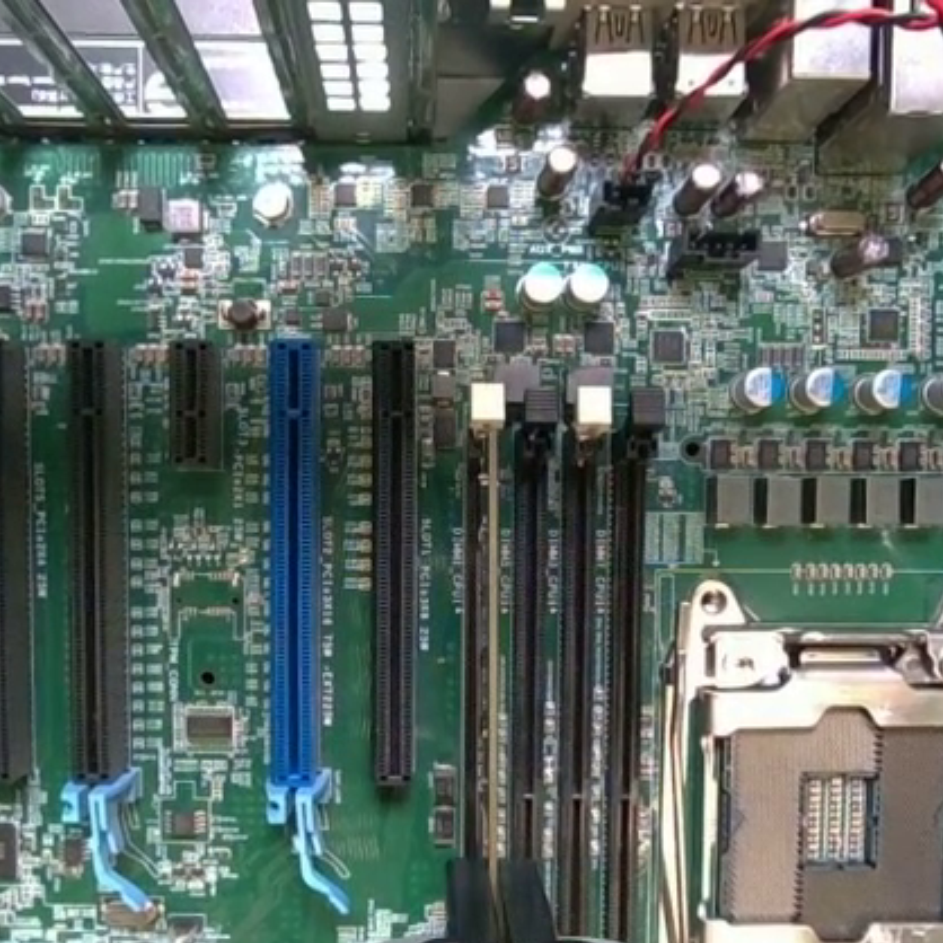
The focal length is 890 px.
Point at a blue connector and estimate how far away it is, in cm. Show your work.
Pixel: (296, 779)
Edge pixels: (279, 339), (309, 886)
Size in pixels = sqrt((309 - 279)^2 + (886 - 339)^2) = 548 px
Real size ≈ 11.0 cm
Distance = focal length * real size / size in pixels = 890 * 11.0 / 548 = 17.9 cm
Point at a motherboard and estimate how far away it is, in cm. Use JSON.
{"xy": [251, 535], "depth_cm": 18.9}
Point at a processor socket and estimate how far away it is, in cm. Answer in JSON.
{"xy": [842, 756], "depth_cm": 19.0}
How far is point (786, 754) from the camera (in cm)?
19.0
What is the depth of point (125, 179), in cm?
18.5
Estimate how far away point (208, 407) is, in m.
0.18
